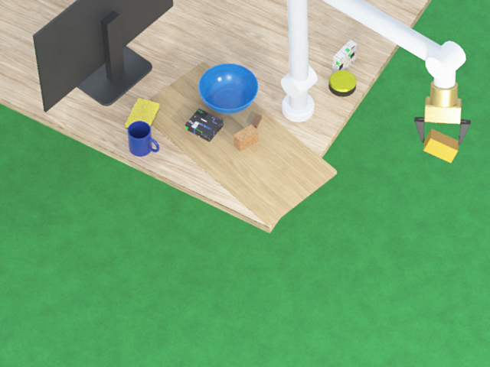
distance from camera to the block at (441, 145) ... 4.83 m.
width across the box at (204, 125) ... 0.09 m.
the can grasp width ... 0.08 m.
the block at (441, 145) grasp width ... 0.09 m.
